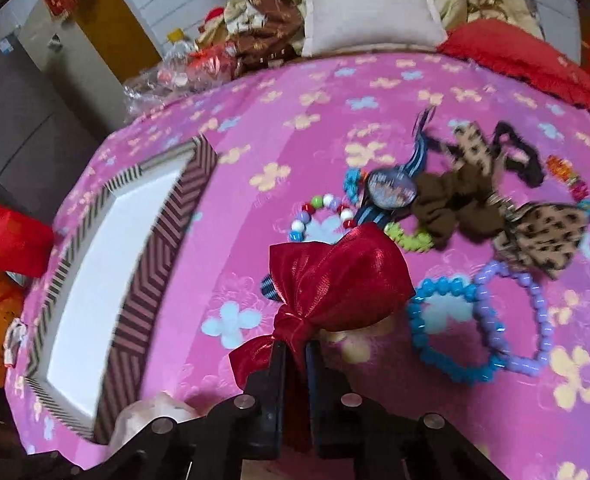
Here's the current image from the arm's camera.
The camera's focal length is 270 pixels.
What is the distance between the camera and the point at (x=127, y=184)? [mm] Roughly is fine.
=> 355 millimeters
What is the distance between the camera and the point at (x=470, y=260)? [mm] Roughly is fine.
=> 145 millimeters
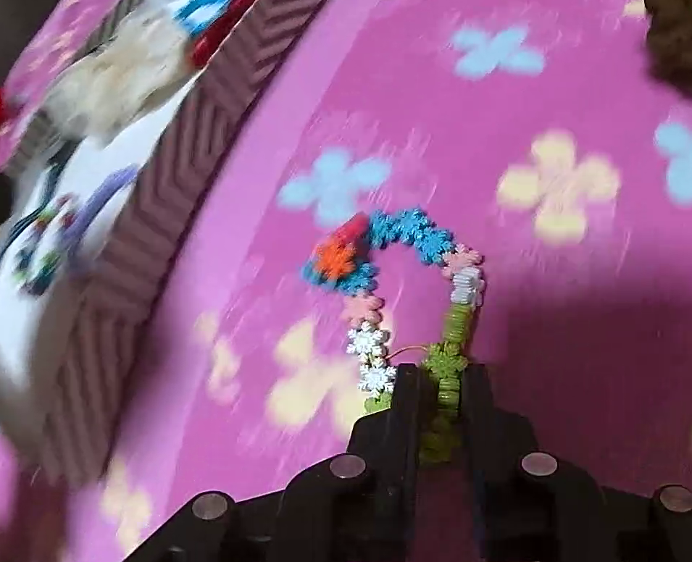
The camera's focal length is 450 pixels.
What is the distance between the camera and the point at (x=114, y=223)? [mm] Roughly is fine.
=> 160 millimeters
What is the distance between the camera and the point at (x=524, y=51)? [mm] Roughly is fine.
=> 161 millimeters
